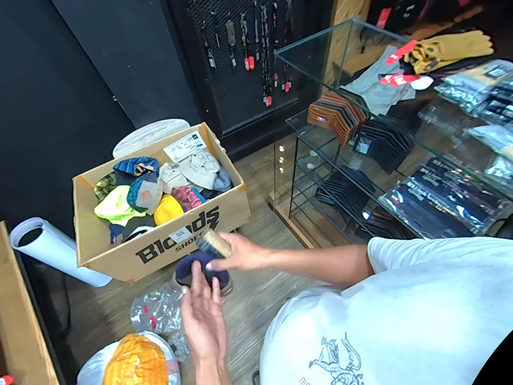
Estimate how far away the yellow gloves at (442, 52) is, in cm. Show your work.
Endpoints: (401, 62), (490, 37)
Real size ≈ 24.0 cm
Size in the image = sqrt((490 - 401)^2 + (62 - 37)^2) = 92 px
Focal length ≈ 220 px
Distance from the camera = focal length * real size / size in the image = 220 * 24.0 / 92 = 57.4 cm
